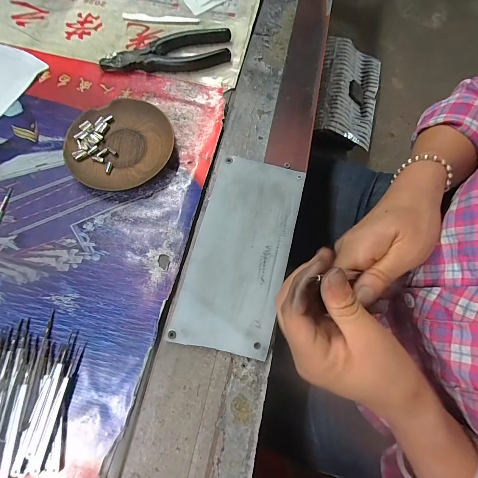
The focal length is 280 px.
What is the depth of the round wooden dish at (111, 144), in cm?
31.0
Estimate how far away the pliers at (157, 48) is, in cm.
35.8
